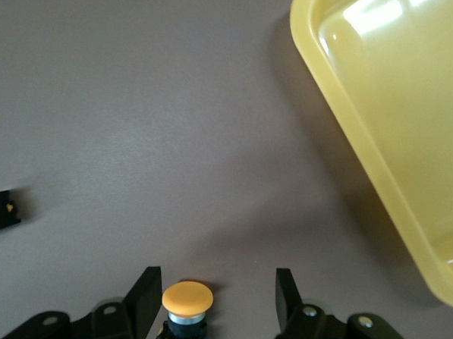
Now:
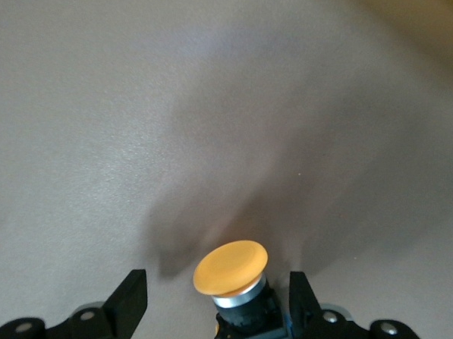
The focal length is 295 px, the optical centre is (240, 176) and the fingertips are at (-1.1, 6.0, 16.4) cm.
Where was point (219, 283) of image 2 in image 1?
[178, 306]
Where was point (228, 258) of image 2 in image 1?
[189, 293]
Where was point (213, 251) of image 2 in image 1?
[182, 282]
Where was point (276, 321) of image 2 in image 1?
out of view
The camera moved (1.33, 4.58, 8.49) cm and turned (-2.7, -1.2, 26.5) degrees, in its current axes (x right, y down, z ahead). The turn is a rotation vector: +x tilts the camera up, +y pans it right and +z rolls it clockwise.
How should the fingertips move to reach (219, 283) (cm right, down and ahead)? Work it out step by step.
Same point in image 1: (178, 306)
Lens distortion: small
Corrected for the turn = (178, 306) rotated by (2.7, 1.2, -26.5) degrees = (245, 302)
Shift in x = 245 - 219 = 26 px
Pixels from centre = 245 - 240 = 5 px
Depth = (focal length × move right - pixels from centre × move ahead) / shift = (295 × 1.33 - 5 × 8.49) / 26 = (392.35 - 42.45) / 26 = 349.9 / 26 = 13.5 cm
Right of the camera = (x - centre x) × depth / focal length = (219 - 240) × 13.5 / 295 = -1.0 cm
Down from the camera = (y - centre y) × depth / focal length = (283 - 176) × 13.5 / 295 = 4.9 cm
From the fingertips = (right, down, depth) - fingertips = (-1.0, 4.9, 13.5) - (-1.1, 6.0, 16.4) = (0.1, -1.1, -2.9) cm
Is that point where the fingertips would close? maybe
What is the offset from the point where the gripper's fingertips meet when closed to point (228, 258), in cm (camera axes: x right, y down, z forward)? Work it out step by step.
Same point in image 1: (189, 293)
Lens distortion: small
Corrected for the turn = (189, 293) rotated by (2.7, 1.2, -26.5) degrees = (249, 286)
Shift in y = 286 - 258 = 28 px
Pixels from centre = 286 - 176 = 110 px
Depth = (focal length × move down - pixels from centre × move ahead) / shift = (295 × 4.58 - 110 × 8.49) / 28 = (1351.1 - 933.9) / 28 = 417.2 / 28 = 14.9 cm
Right of the camera = (x - centre x) × depth / focal length = (228 - 240) × 14.9 / 295 = -0.6 cm
Down from the camera = (y - centre y) × depth / focal length = (258 - 176) × 14.9 / 295 = 4.1 cm
From the fingertips = (right, down, depth) - fingertips = (-0.6, 4.1, 14.9) - (-1.1, 6.0, 16.4) = (0.5, -1.9, -1.5) cm
Is that point where the fingertips would close? no
